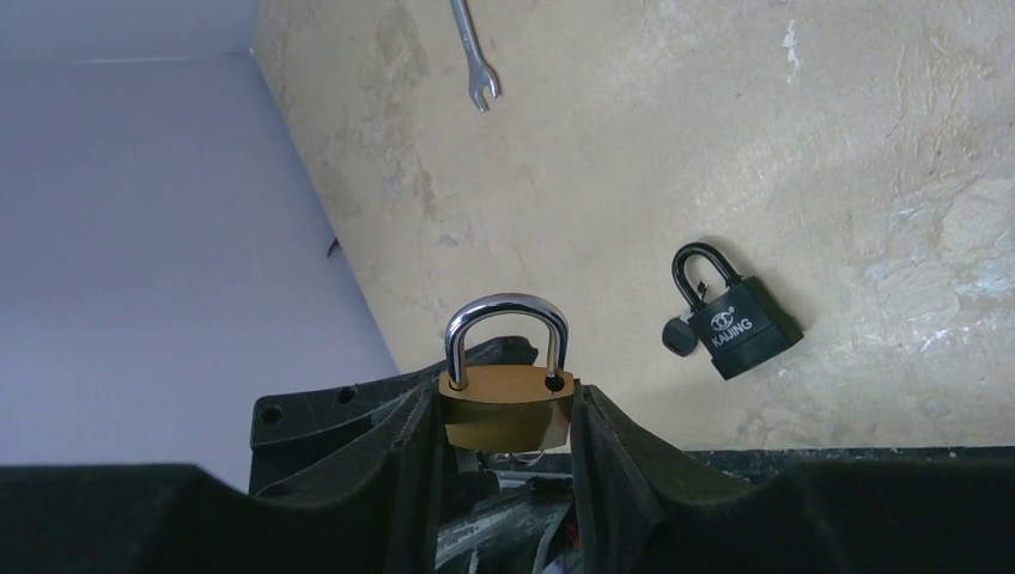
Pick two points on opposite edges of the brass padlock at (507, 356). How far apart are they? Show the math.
True size ≈ 4.1 cm
Edges: (507, 293), (507, 452)
Apparent size = 452 − 293 = 159 px
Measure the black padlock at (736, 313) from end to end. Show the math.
True size ≈ 8.5 cm
Edges: (694, 243), (765, 360)
Apparent size = √((765 − 694)² + (360 − 243)²) = 137 px
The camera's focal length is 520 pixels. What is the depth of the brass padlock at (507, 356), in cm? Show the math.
Depth = focal length × true size / apparent size = 520 × 4.1 / 159 = 13.4 cm
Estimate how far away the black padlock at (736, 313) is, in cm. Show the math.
Depth = focal length × true size / apparent size = 520 × 8.5 / 137 = 32.3 cm
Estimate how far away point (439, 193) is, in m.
0.553
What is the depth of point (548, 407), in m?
0.132
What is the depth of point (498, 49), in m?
0.420
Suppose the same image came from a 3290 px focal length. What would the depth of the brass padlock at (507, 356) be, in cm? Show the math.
Depth = focal length × true size / apparent size = 3290 × 4.1 / 159 = 84.8 cm
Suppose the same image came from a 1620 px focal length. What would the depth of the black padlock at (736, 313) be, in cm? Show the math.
Depth = focal length × true size / apparent size = 1620 × 8.5 / 137 = 100.5 cm
